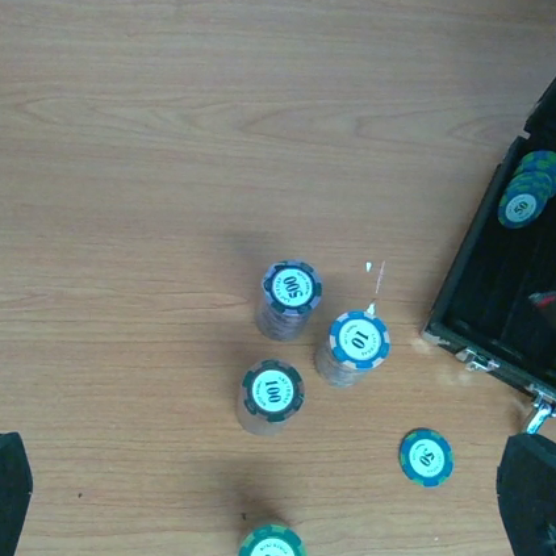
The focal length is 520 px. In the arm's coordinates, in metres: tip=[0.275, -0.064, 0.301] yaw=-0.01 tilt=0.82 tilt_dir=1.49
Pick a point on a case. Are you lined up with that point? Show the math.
Case: at (483, 317)
Where the gripper would land, going straight down: (231, 483)
Gap right in the image ≈ 0.197 m
Gap up in the image ≈ 0.123 m
Image right, in the arm's axes = (cos(yaw), sin(yaw)) = (cos(-0.01), sin(-0.01)) = (1.000, -0.010)
Image up, in the arm's axes = (-sin(yaw), cos(yaw)) = (0.010, 1.000)
Move = gap right · image right + gap up · image up = 0.197 · (1.000, -0.010) + 0.123 · (0.010, 1.000) = (0.198, 0.121) m
Goal = tip + move = (0.275, -0.064) + (0.198, 0.121) = (0.473, 0.057) m
Length of the move = √(0.198² + 0.121²) = 0.232 m
Lined up (within 0.02 m)? 0.232 ≥ 0.02, so no
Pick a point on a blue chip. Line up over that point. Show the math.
Blue chip: at (427, 460)
Where the gripper would land, going straight down: (231, 483)
Gap right in the image ≈ 0.143 m
Gap up in the image ≈ 0.015 m
Image right, in the arm's axes = (cos(yaw), sin(yaw)) = (cos(-0.01), sin(-0.01)) = (1.000, -0.010)
Image up, in the arm's axes = (-sin(yaw), cos(yaw)) = (0.010, 1.000)
Move = gap right · image right + gap up · image up = 0.143 · (1.000, -0.010) + 0.015 · (0.010, 1.000) = (0.143, 0.014) m
Goal = tip + move = (0.275, -0.064) + (0.143, 0.014) = (0.418, -0.050) m
Length of the move = √(0.143² + 0.014²) = 0.144 m
Already lined up (within 0.02 m)? 0.144 ≥ 0.02, so no
